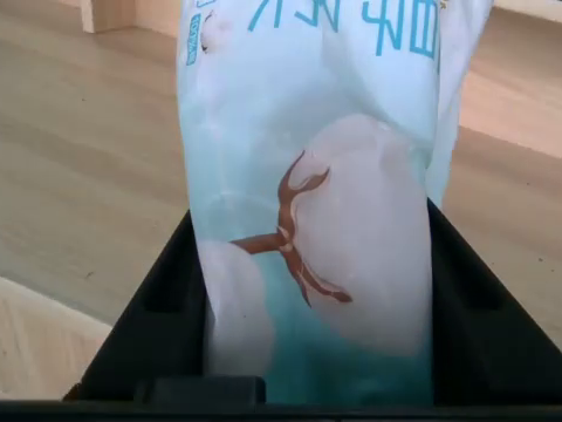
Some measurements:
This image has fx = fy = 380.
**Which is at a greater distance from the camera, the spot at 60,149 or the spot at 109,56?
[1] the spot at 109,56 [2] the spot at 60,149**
1

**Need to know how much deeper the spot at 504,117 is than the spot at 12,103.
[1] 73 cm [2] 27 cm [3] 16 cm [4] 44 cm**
3

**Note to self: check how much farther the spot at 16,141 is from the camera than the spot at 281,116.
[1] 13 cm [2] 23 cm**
2

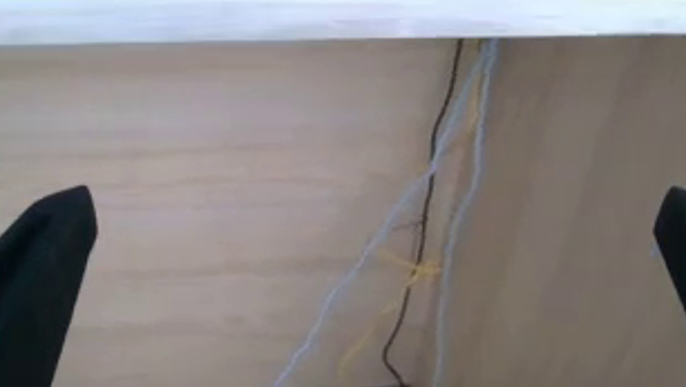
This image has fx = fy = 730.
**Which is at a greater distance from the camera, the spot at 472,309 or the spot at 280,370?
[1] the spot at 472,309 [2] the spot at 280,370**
2

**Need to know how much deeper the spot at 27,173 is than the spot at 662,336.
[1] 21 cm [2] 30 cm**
2

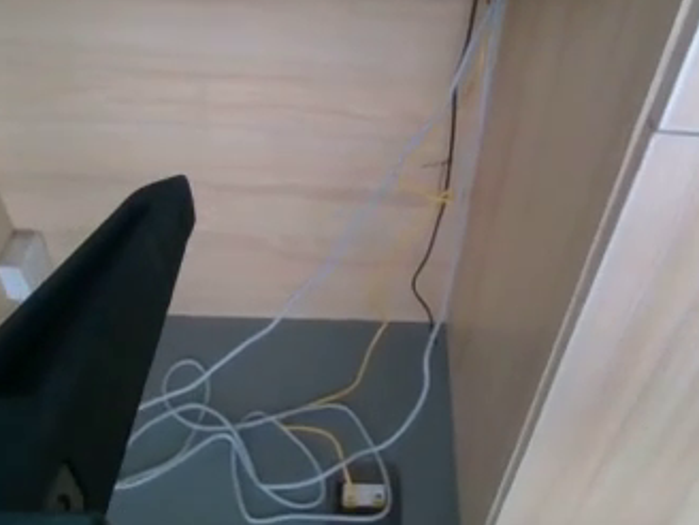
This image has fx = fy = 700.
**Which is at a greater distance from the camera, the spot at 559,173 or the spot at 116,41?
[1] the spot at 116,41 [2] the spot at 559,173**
1

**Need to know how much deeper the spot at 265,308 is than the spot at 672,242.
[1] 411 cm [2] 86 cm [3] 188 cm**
2

